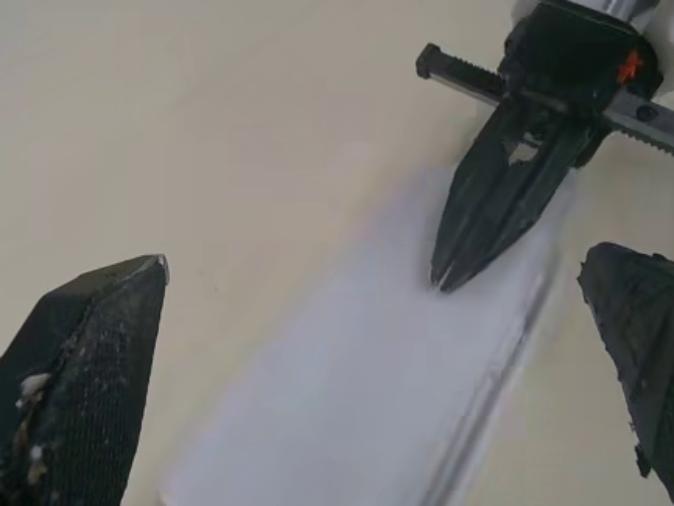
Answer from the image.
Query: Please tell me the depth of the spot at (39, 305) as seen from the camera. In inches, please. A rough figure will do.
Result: approximately 3 in
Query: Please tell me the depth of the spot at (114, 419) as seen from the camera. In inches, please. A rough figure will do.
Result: approximately 3 in
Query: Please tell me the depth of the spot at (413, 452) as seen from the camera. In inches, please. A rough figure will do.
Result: approximately 10 in
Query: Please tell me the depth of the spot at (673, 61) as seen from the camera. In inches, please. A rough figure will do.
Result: approximately 10 in
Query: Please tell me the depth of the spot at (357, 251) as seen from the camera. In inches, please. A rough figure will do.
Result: approximately 12 in
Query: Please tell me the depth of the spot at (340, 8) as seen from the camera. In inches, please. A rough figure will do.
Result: approximately 19 in
